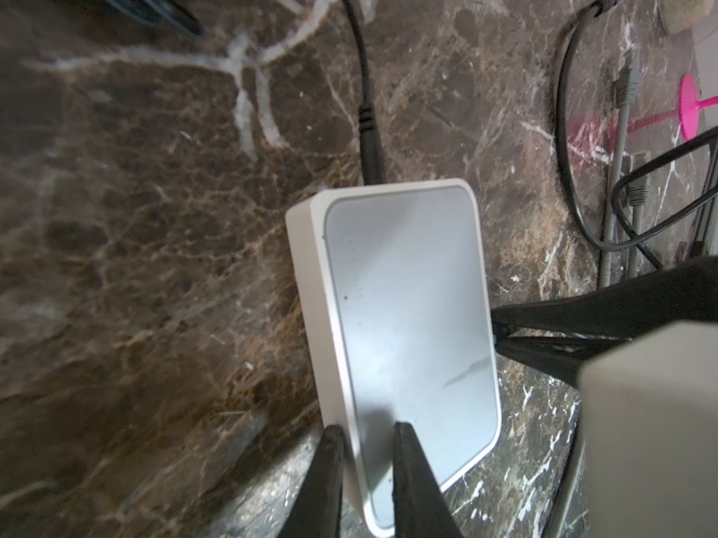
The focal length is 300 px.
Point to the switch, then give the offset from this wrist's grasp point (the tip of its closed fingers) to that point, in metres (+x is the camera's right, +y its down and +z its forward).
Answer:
(406,326), offset (0.014, -0.034, 0.003)

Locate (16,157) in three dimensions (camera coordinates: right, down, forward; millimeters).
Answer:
(-76, -23, 68)

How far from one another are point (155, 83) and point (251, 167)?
3.0 cm

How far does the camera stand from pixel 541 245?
182 millimetres

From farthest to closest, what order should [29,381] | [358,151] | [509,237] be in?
[509,237]
[358,151]
[29,381]

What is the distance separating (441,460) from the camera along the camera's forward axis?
10.4cm

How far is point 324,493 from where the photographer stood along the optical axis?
6.6 centimetres

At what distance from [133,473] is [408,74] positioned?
0.156 meters

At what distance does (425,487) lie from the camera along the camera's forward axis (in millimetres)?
67

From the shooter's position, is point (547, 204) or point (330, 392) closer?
point (330, 392)

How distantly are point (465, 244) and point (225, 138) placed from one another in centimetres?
8.6

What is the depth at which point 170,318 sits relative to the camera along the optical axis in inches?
3.26

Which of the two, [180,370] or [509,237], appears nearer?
[180,370]

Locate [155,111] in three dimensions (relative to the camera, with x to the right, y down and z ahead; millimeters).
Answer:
(-54, -39, 81)

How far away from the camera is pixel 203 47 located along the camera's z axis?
8.7 centimetres

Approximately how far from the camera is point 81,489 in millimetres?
74

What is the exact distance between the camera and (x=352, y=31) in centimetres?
11.2

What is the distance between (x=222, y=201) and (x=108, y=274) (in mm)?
33
